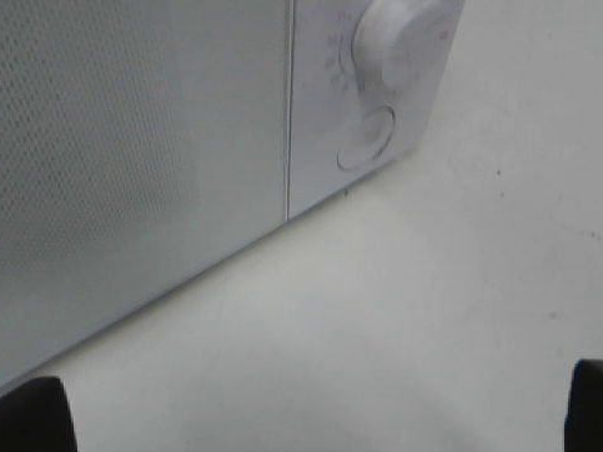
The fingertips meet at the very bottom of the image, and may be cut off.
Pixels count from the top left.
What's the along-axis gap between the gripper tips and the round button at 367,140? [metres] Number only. 0.198
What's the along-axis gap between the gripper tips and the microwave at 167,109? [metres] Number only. 0.110
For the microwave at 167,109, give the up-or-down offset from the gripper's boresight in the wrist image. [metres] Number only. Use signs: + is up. 0.050
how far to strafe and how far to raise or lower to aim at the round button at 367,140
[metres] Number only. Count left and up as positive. -0.025, 0.027
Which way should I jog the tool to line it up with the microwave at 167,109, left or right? left
